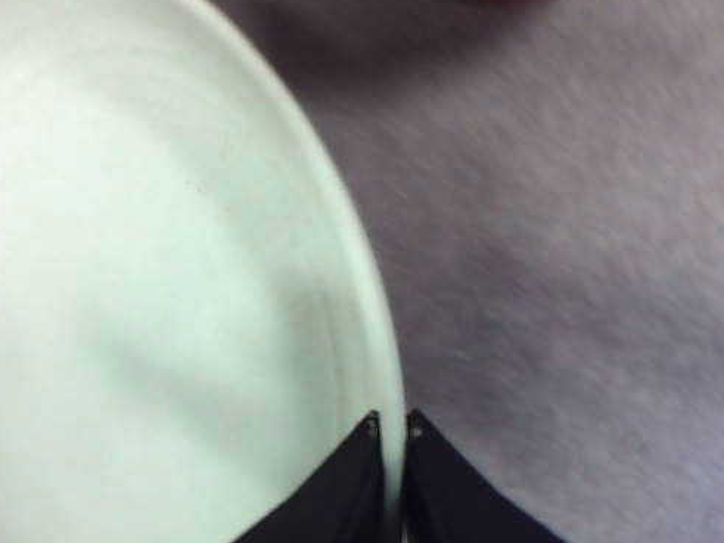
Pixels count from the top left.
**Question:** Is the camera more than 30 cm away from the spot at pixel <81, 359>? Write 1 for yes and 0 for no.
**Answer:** 0

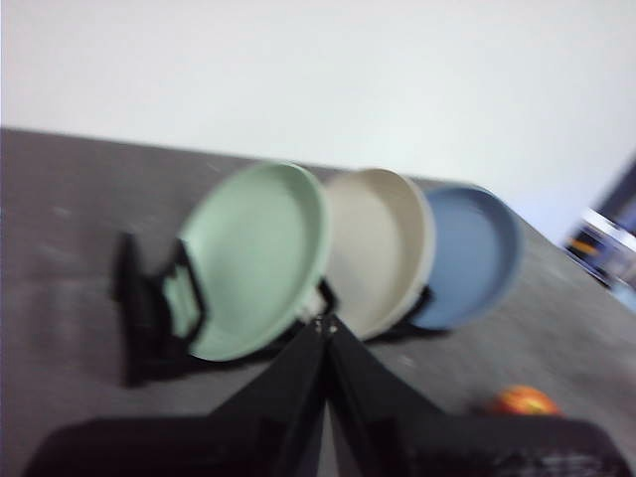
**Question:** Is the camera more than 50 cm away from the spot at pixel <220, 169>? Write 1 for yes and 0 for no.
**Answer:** 1

